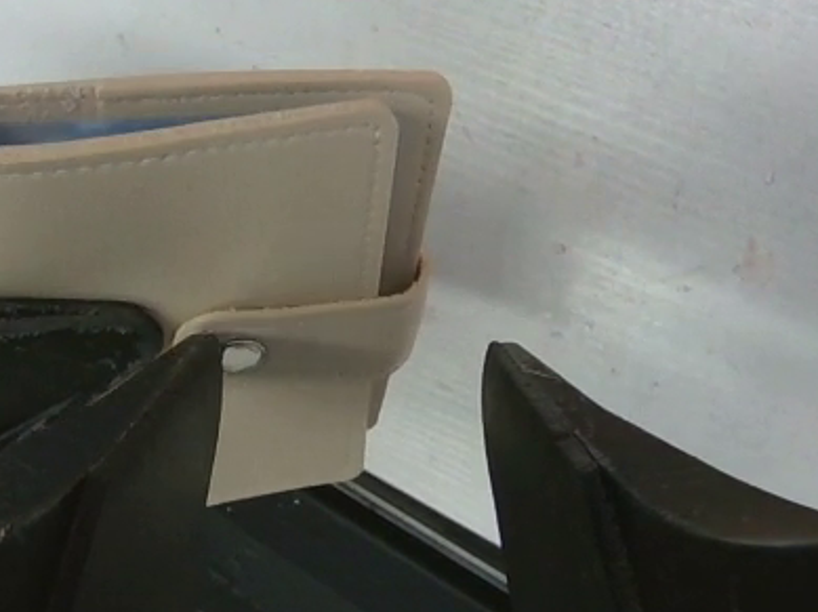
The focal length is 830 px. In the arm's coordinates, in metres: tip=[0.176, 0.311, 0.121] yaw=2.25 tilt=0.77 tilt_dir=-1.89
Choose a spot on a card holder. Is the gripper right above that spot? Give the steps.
Card holder: pixel (251, 207)
Spot straight below the gripper: (375, 338)
Gap right in the image ≈ -0.007 m
Gap up in the image ≈ 0.029 m
Image right, in the arm's axes = (cos(yaw), sin(yaw)) = (cos(2.25), sin(2.25)) = (-0.628, 0.778)
Image up, in the arm's axes = (-sin(yaw), cos(yaw)) = (-0.778, -0.628)
Move = gap right × image right + gap up × image up = -0.007 × (-0.628, 0.778) + 0.029 × (-0.778, -0.628) = (-0.018, -0.024) m
Target = tip + move = (0.176, 0.311) + (-0.018, -0.024) = (0.158, 0.287) m
Length of the move = √((-0.018)² + (-0.024)²) = 0.030 m
Lined up (within 0.02 m)? 0.030 ≥ 0.02, so no
